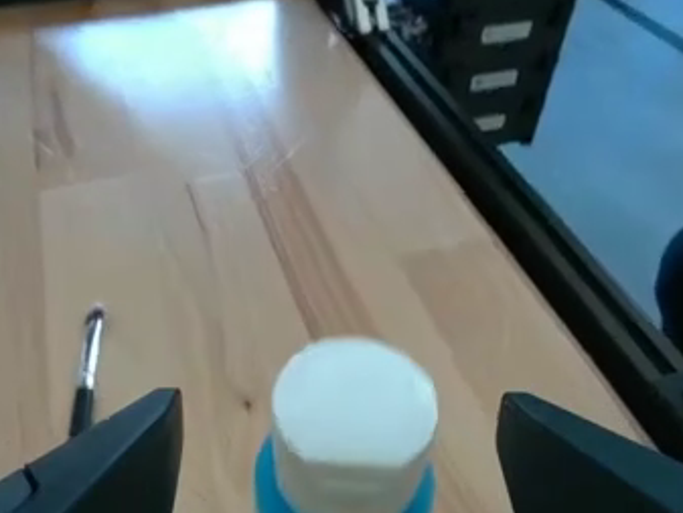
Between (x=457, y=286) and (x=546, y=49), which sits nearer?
(x=457, y=286)

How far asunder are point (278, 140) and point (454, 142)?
87mm

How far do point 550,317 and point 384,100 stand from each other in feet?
0.54

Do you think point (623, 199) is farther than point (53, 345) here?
Yes

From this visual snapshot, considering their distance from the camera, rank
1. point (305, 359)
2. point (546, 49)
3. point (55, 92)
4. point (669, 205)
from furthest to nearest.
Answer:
point (669, 205) → point (546, 49) → point (55, 92) → point (305, 359)

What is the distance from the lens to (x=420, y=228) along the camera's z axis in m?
0.29

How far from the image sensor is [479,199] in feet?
1.04

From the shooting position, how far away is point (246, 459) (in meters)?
0.20

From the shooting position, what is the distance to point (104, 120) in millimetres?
337

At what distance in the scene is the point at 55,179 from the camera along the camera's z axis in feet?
0.98

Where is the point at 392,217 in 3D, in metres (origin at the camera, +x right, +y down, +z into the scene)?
(0.021, -0.017, 0.295)

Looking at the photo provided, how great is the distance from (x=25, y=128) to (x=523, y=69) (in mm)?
427

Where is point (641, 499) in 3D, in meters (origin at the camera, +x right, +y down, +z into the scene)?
(0.032, 0.026, 0.072)

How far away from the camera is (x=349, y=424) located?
0.331 feet

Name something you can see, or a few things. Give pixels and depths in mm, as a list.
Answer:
- white cap (355, 404): 103 mm

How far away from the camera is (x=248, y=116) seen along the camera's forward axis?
1.136 feet

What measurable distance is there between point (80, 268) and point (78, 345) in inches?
1.62

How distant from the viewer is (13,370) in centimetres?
22.0
